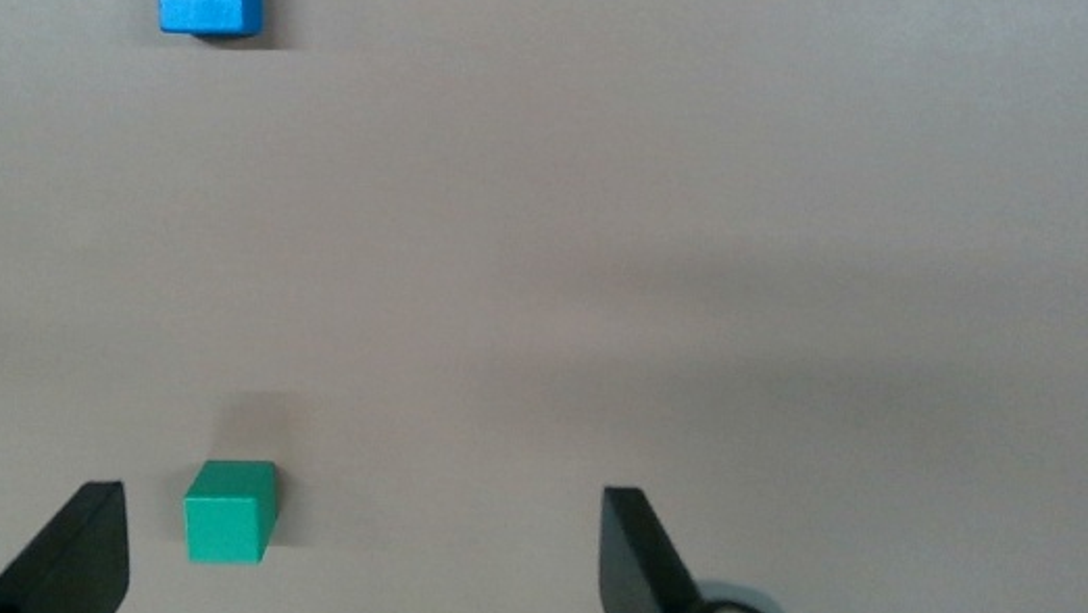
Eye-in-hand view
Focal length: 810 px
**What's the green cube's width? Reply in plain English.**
About 6.1 cm across.

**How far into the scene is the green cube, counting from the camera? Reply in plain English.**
Roughly 53.4 cm.

